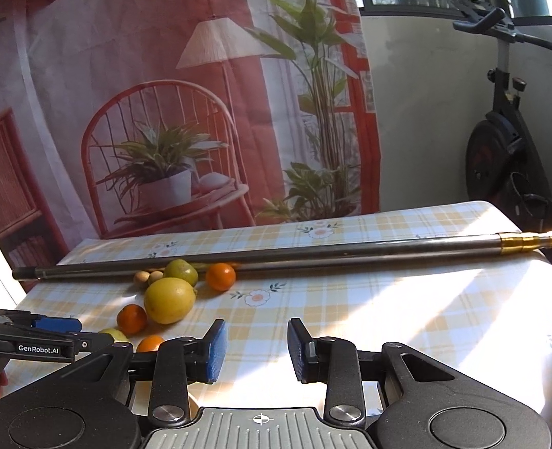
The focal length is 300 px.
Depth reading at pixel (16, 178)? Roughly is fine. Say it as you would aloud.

fifty-four centimetres

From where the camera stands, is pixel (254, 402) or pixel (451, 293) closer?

pixel (254, 402)

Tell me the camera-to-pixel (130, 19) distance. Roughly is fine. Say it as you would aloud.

fifty-four centimetres

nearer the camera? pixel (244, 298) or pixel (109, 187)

pixel (244, 298)

